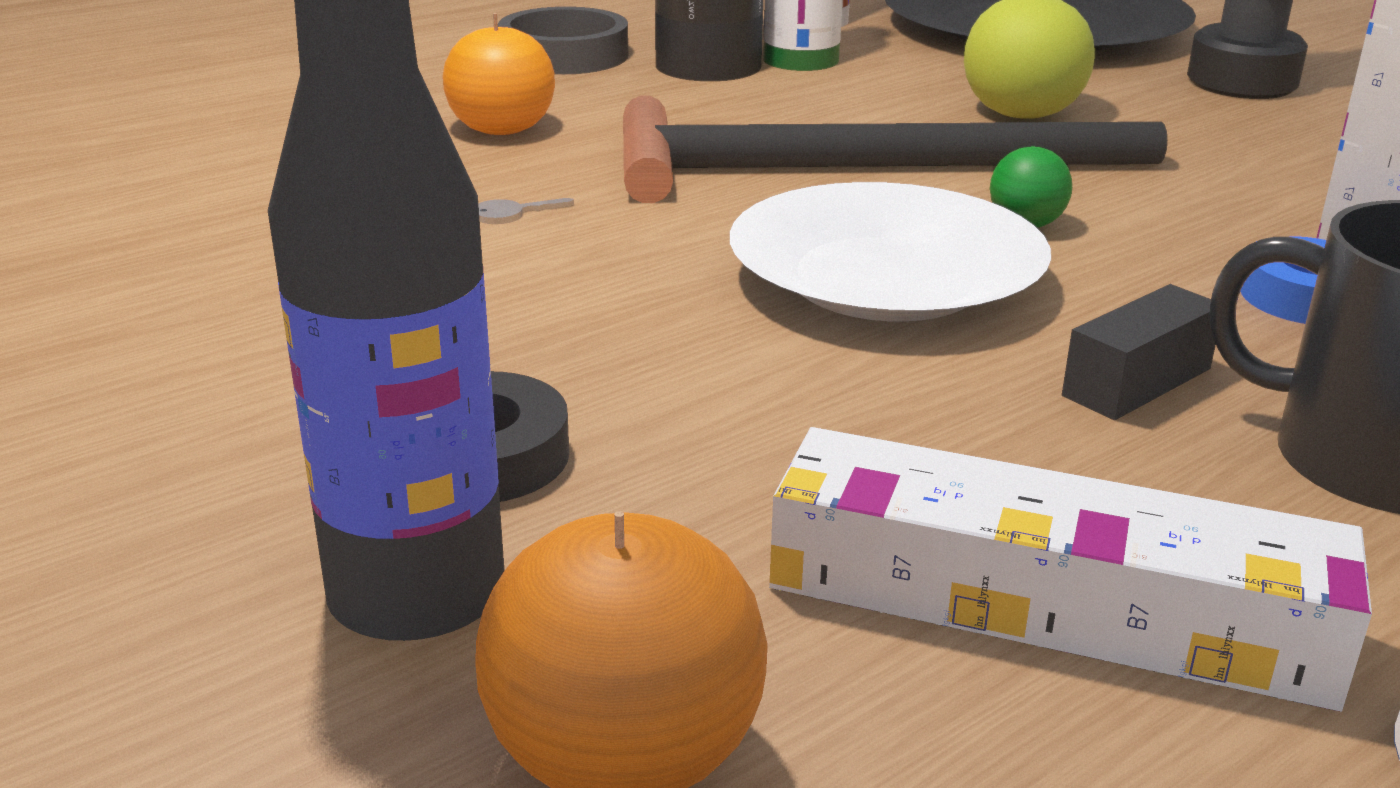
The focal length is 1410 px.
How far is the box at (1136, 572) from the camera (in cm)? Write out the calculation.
Real span ≈ 18.0 cm
Edge pixels: (774, 494), (1368, 623)
Span in pixels = √((1368 − 774)² + (623 − 494)²) = 608 px
Depth = focal length × real span ÷ span in pixels = 1410 × 18.0 ÷ 608 = 41.7 cm
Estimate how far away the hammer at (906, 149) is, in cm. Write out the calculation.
Real span ≈ 31.8 cm
Edge pixels: (623, 149), (1166, 149)
Span in pixels = 1166 − 623 = 543 px
Depth = focal length × real span ÷ span in pixels = 1410 × 31.8 ÷ 543 = 82.6 cm
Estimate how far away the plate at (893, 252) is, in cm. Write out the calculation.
Real span ≈ 15.2 cm
Edge pixels: (731, 245), (1050, 259)
Span in pixels = √((1050 − 731)² + (259 − 245)²) = 319 px
Depth = focal length × real span ÷ span in pixels = 1410 × 15.2 ÷ 319 = 67.2 cm
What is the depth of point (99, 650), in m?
0.446
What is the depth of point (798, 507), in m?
0.457
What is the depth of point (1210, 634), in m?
0.429
